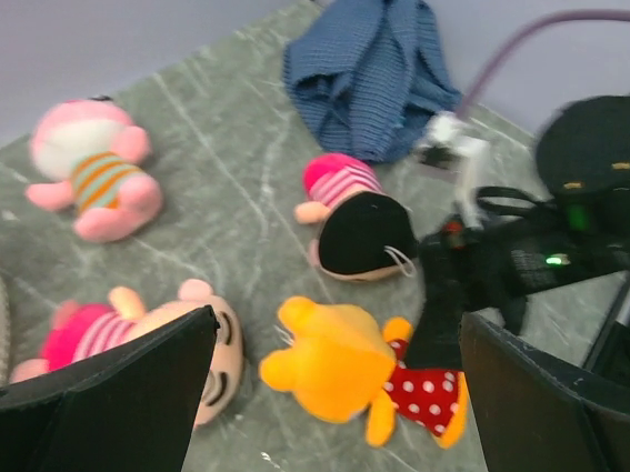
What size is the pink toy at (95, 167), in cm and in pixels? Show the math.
True span ≈ 15.4 cm
Endpoints: (37, 127), (157, 211)
Apparent span = sqrt((157 - 37)^2 + (211 - 127)^2) = 146 px
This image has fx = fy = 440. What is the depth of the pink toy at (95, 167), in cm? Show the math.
Depth = focal length * true span / apparent span = 440 * 15.4 / 146 = 46.4 cm
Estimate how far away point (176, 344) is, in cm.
11.8
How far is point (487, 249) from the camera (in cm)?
29.8
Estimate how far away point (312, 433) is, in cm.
42.7
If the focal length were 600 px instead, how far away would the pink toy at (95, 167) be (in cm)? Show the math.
Depth = focal length * true span / apparent span = 600 * 15.4 / 146 = 63.3 cm
